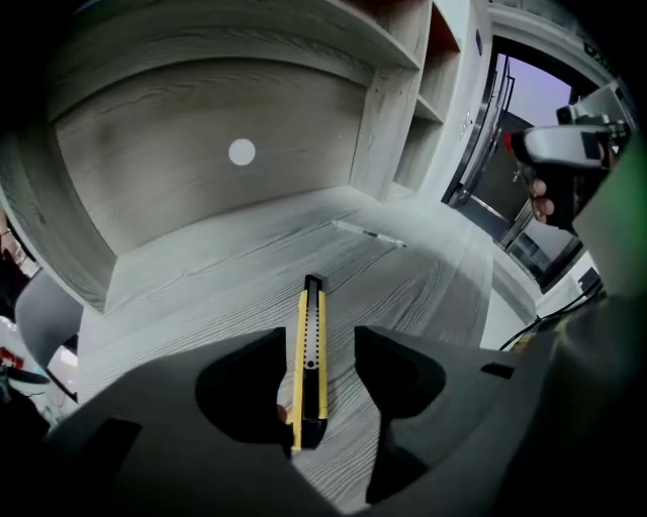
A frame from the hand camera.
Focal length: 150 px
Input: Give the pixel coordinates of the yellow utility knife.
Output: <310, 365>
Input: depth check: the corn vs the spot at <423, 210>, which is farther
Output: Can't see any corn
